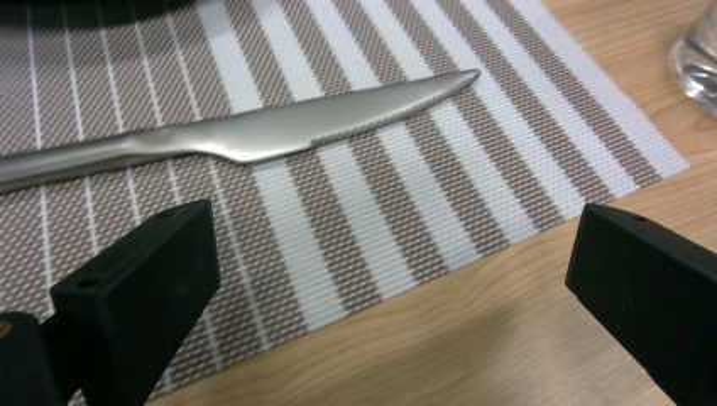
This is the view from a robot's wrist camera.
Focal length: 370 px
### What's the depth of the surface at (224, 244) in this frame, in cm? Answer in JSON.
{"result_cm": 11}

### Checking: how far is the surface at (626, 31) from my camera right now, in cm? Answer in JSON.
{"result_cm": 17}

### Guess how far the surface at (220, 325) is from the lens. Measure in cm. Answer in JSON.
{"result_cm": 10}

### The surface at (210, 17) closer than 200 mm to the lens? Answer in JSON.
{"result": true}

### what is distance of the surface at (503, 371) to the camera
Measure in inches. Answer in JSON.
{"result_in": 4}

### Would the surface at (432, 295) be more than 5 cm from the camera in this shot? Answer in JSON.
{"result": true}

